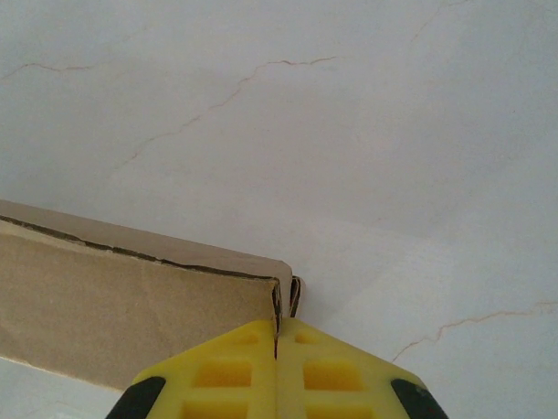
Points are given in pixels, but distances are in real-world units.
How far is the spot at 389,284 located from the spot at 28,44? 411 mm
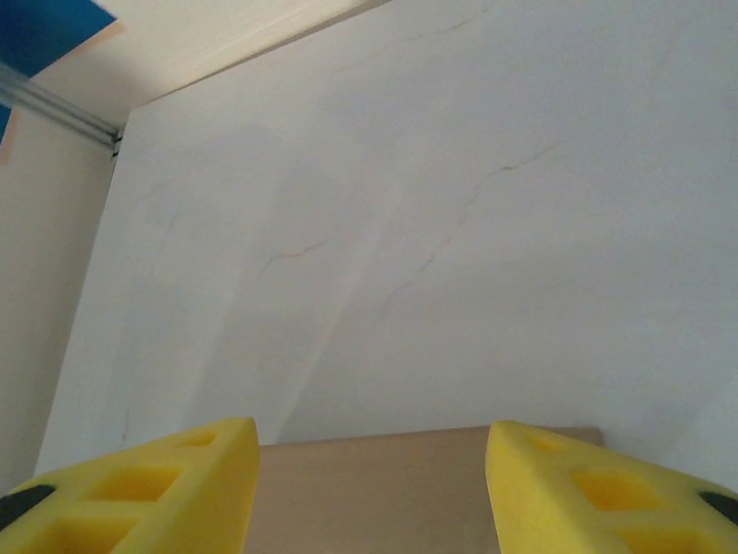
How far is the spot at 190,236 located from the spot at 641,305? 505 mm
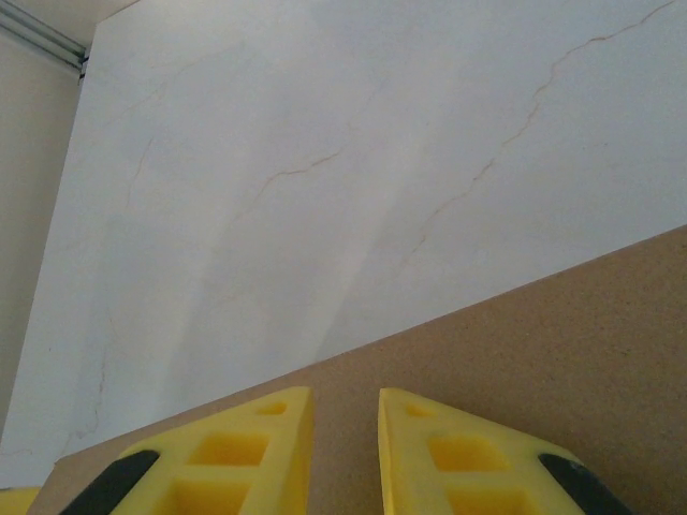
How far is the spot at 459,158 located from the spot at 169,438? 263 mm
